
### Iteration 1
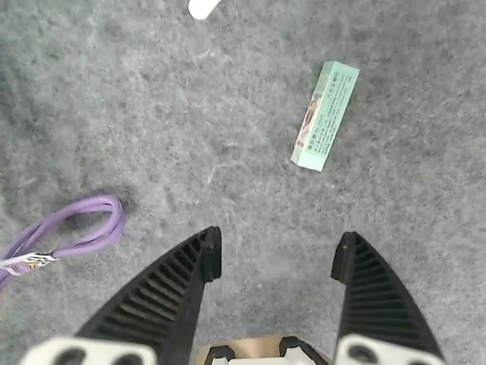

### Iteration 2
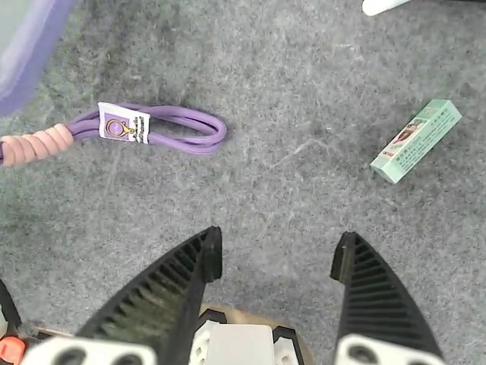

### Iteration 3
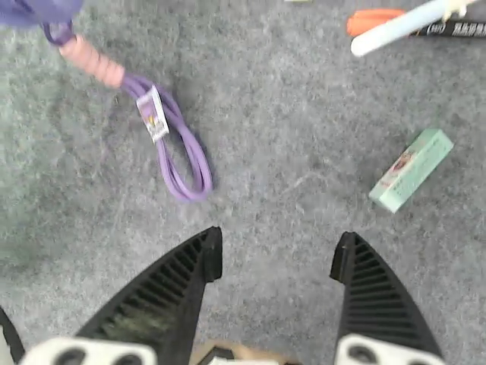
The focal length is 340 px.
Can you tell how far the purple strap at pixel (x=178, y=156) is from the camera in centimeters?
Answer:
24.4
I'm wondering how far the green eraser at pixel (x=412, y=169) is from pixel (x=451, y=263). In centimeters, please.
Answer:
7.9
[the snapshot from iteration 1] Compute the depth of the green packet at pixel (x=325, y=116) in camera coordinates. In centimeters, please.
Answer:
19.2
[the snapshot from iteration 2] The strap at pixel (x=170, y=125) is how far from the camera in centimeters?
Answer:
23.4
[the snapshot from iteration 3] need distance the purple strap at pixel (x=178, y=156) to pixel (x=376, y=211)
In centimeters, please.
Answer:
14.7
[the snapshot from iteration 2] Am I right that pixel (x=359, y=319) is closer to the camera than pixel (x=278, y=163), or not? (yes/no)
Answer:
yes
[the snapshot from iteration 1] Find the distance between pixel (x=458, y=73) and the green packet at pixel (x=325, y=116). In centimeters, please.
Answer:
8.4
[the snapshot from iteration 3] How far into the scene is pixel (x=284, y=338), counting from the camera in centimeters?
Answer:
24.9
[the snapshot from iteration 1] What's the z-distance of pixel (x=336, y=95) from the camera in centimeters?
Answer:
19.0
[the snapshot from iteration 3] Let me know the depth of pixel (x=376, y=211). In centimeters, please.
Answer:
24.3
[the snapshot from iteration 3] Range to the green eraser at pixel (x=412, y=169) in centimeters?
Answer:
22.5
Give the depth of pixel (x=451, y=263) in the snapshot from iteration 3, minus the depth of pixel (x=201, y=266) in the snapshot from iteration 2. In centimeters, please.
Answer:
13.0
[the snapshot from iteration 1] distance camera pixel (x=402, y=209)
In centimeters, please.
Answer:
22.2
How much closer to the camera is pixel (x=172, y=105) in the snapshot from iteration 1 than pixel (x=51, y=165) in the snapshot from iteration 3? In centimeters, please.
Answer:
3.6
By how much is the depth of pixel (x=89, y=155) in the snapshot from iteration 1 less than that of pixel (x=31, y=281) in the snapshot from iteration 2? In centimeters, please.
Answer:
3.3
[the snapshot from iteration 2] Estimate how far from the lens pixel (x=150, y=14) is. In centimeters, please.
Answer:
22.3
